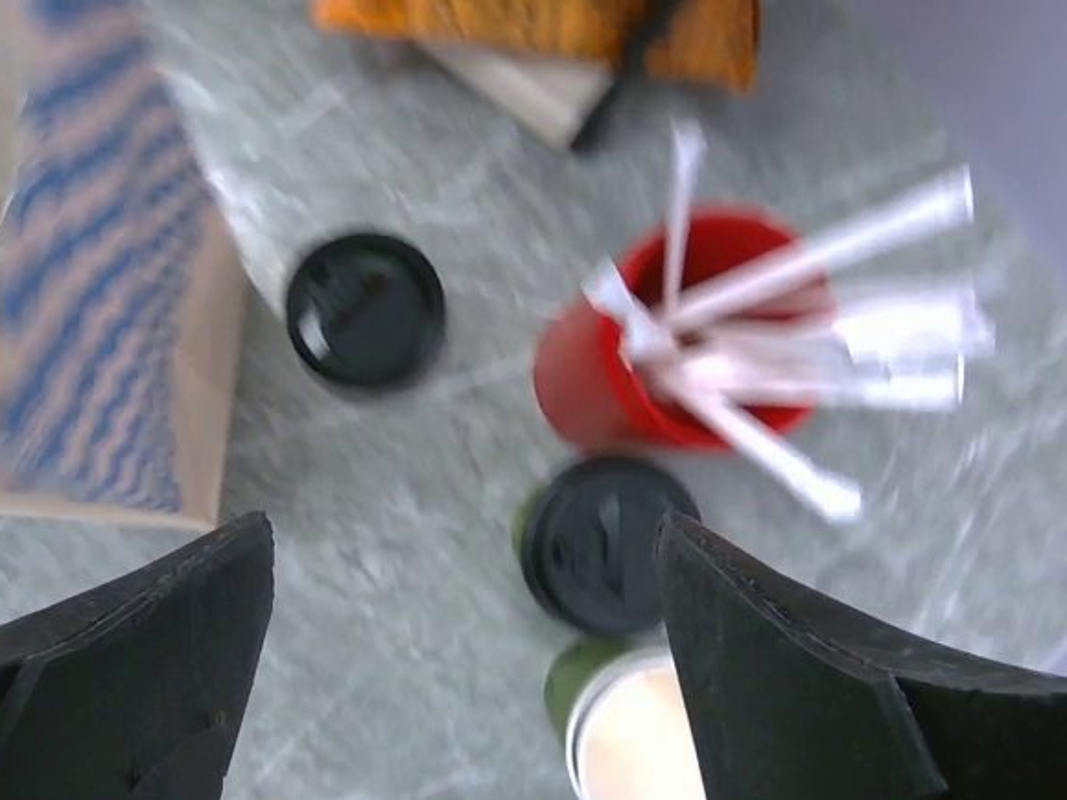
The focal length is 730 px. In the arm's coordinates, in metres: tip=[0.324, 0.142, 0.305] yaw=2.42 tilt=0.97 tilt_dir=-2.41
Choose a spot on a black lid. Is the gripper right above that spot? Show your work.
Black lid: at (363, 303)
Where the gripper would land: (406, 508)
Gap right in the picture ~ -0.026 m
Gap up in the picture ~ 0.119 m
Picture right, in the arm's axes = (cos(yaw), sin(yaw)) = (cos(2.42), sin(2.42)) = (-0.751, 0.661)
Picture up, in the arm's axes = (-sin(yaw), cos(yaw)) = (-0.661, -0.751)
Move = gap right * picture right + gap up * picture up = -0.026 * (-0.751, 0.661) + 0.119 * (-0.661, -0.751) = (-0.059, -0.107) m
Goal = tip + move = (0.324, 0.142) + (-0.059, -0.107) = (0.265, 0.035) m
Distance to move = sqrt((-0.059)**2 + (-0.107)**2) = 0.122 m
Lined up (within 0.02 m)? 0.122 >= 0.02, so no
